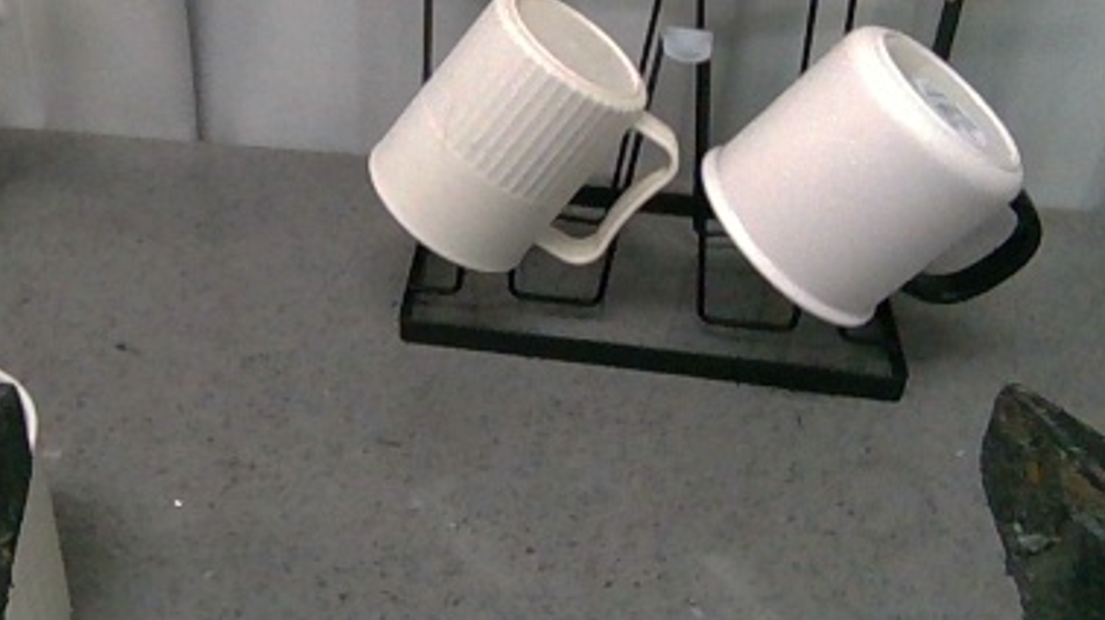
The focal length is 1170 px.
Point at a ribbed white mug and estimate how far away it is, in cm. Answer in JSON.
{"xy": [510, 138], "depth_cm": 45.9}
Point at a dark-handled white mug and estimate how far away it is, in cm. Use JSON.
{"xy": [860, 179], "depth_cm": 43.1}
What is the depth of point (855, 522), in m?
0.449
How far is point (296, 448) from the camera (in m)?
0.484
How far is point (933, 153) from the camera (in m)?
0.418
